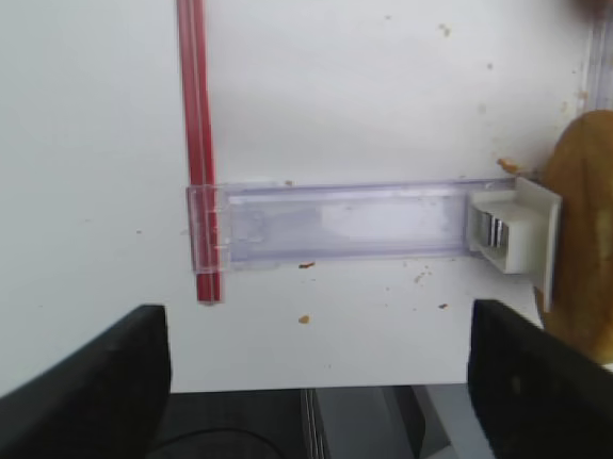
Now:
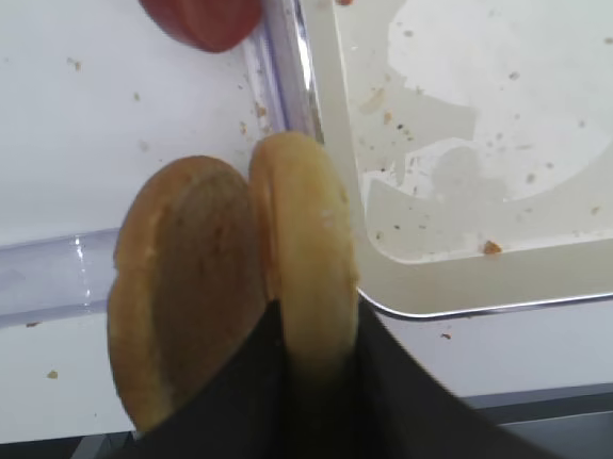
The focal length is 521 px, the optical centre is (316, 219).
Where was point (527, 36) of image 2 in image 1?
out of view
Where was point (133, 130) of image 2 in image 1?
[471, 95]
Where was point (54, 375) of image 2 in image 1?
[306, 320]
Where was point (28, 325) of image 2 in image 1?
[301, 266]
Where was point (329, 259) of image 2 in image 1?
out of view
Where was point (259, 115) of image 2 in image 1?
[580, 98]
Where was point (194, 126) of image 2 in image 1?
[523, 99]
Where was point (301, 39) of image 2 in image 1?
out of view
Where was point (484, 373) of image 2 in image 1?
out of view
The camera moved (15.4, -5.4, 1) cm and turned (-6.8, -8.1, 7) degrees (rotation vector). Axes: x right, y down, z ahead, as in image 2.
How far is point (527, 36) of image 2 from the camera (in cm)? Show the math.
Same point in image 1: out of view, so can't triangulate
Depth ~ 17.1 cm
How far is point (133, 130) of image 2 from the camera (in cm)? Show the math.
Same point in image 1: (471, 95)
Lens distortion: small
Corrected for the turn = (471, 95) rotated by (6.8, 8.1, -7) degrees = (541, -6)
Parallax in x = 541 - 133 = 408 px
Pixels from centre = 541 - 316 = 225 px
Depth = (focal length * move right - pixels from centre * move ahead) / parallax = (521 * 15.4 - 225 * 1) / 408 = (8023.4 - 225) / 408 = 7798.4 / 408 = 19.1 cm
